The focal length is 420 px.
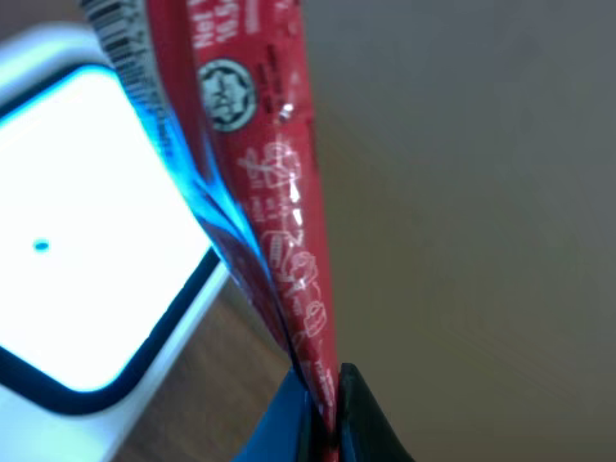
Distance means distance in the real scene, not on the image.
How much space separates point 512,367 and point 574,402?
0.201ft

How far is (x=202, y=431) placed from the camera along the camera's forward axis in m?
0.221

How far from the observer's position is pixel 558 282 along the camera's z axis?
22.6 cm

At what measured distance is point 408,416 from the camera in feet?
1.061

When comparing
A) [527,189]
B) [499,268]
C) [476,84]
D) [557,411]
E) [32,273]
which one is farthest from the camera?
[557,411]

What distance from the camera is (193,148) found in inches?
2.78

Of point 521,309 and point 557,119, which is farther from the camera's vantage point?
point 521,309

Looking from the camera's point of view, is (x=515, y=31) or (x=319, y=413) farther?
(x=515, y=31)

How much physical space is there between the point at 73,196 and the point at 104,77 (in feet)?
0.137

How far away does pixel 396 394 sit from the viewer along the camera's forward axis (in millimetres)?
308

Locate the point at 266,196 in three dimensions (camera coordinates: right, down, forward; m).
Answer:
(-0.007, -0.006, 0.070)

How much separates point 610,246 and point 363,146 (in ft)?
0.456

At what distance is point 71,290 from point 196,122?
0.243 ft

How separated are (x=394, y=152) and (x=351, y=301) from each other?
10.3 cm

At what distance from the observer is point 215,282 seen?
0.154 metres

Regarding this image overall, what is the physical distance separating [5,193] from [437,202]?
0.569 ft

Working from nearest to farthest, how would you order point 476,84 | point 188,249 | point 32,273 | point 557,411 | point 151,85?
point 151,85 < point 32,273 < point 188,249 < point 476,84 < point 557,411

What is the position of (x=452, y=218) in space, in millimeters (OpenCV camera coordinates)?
(74, -7, 211)

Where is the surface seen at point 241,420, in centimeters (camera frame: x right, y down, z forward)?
(-3.9, 11.2, 24.7)

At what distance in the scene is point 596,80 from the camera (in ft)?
0.535

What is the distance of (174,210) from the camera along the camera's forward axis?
0.143 meters

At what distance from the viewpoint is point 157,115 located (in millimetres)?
70
